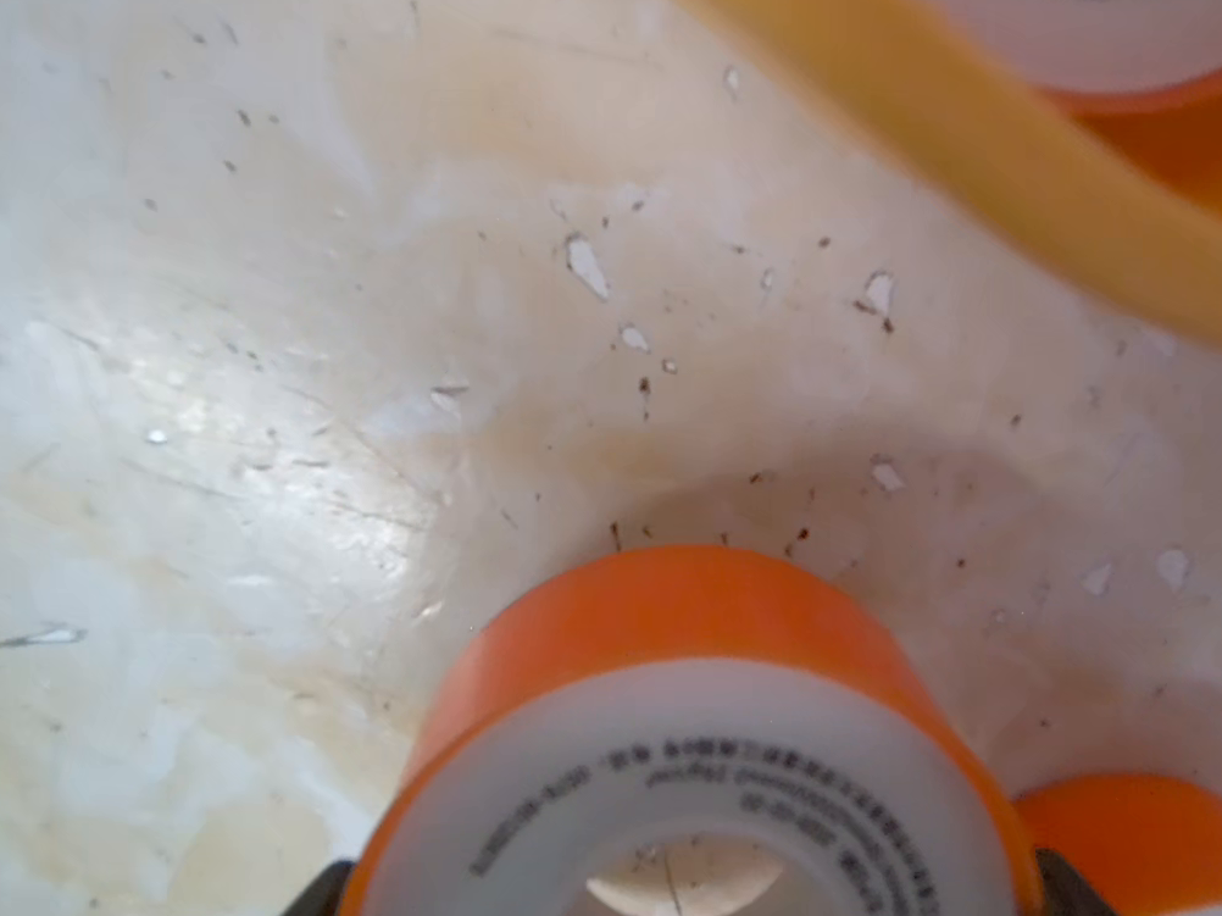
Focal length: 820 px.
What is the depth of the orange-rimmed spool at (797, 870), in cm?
8.7
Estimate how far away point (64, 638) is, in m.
0.114
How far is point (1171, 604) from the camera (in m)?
0.124
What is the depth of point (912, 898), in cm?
9.1
